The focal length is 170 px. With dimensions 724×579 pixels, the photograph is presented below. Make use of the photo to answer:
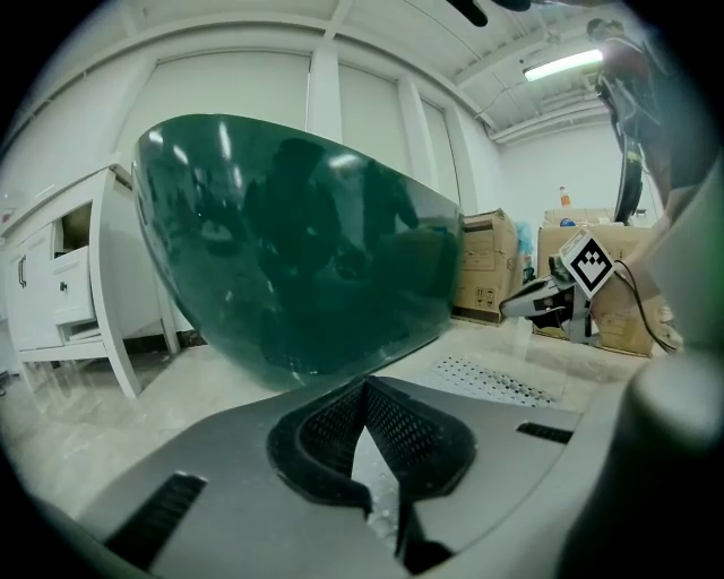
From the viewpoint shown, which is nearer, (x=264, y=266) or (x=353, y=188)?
(x=264, y=266)

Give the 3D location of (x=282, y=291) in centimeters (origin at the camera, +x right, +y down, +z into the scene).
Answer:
(-14.0, 0.0, 28.6)

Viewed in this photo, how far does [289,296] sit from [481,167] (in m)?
2.767

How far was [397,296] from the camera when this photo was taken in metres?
0.451

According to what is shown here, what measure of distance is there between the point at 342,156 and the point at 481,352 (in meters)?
0.682

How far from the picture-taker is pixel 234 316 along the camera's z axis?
0.874ft

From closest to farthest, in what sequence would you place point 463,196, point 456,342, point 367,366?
point 367,366 < point 456,342 < point 463,196

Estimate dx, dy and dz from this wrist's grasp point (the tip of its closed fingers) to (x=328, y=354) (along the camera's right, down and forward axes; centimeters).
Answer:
(-8.4, 9.4, 26.7)

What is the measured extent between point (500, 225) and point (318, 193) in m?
0.785

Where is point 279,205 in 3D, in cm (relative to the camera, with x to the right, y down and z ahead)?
(-13.1, -13.9, 24.3)

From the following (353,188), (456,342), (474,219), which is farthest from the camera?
(474,219)

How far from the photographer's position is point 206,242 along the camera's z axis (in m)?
0.203

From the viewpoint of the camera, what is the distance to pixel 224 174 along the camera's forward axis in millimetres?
182

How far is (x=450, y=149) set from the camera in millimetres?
1672

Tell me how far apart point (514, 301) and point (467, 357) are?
330 mm

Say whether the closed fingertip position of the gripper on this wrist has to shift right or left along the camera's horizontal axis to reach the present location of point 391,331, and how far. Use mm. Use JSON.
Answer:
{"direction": "right", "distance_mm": 79}

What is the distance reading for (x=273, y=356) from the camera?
0.321 meters

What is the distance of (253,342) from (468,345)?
672mm

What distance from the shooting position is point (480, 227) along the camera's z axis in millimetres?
687

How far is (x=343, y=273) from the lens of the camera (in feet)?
1.116

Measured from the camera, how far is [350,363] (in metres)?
0.422

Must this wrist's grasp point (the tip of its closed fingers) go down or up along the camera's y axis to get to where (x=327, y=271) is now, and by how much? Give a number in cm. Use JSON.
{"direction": "up", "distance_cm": 9.0}

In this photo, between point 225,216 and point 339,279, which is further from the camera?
point 339,279

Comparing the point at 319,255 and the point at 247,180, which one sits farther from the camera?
the point at 319,255

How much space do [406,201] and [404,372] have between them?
0.463 m

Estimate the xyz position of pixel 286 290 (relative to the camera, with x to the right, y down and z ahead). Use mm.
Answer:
(-133, -2, 289)

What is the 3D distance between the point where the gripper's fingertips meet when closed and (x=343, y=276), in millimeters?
251
